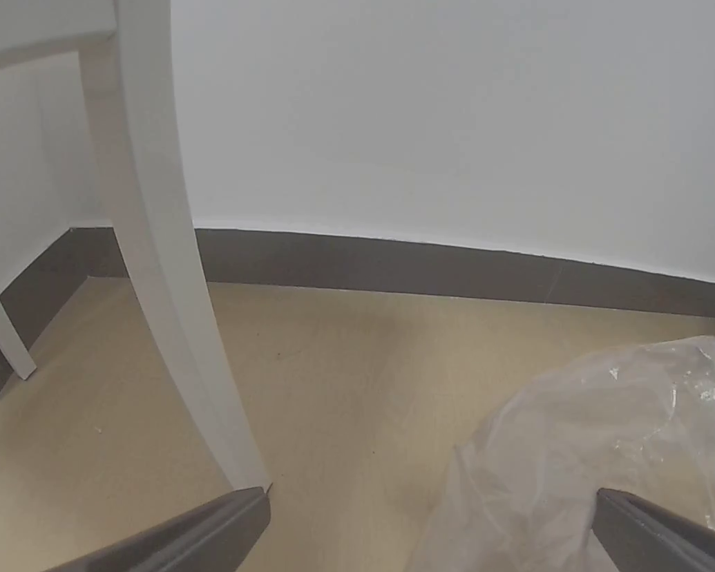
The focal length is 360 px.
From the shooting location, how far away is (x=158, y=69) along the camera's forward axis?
11.2 cm

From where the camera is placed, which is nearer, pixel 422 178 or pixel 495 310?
pixel 422 178

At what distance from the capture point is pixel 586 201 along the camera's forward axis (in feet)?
1.505

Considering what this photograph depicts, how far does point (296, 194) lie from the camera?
1.613 ft

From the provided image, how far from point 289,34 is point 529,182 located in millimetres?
360

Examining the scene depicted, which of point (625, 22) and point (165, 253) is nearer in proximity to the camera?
point (165, 253)

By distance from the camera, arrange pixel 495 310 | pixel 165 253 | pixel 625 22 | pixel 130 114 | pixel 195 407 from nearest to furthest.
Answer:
1. pixel 130 114
2. pixel 165 253
3. pixel 195 407
4. pixel 625 22
5. pixel 495 310

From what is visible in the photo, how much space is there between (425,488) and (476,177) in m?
0.389

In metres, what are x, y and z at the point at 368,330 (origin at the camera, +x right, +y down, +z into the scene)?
(0.015, 0.063, 0.502)

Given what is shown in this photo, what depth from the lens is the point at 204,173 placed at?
0.476 meters

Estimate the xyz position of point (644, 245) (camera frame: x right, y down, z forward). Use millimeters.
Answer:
(486, -81, 489)

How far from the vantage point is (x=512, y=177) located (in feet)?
1.484

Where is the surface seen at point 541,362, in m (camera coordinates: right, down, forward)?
(0.262, 0.108, 0.459)

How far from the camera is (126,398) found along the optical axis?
15.21 inches

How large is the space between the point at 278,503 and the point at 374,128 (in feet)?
1.414

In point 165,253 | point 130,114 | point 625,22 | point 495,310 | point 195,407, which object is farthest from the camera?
point 495,310

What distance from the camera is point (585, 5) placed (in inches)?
12.11

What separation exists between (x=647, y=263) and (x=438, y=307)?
0.400 m

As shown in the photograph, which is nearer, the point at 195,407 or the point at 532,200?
the point at 195,407

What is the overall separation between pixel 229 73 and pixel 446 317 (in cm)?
44.4

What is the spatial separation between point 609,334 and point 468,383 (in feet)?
1.000

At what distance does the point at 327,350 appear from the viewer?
0.467 meters

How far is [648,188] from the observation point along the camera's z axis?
1.412 ft
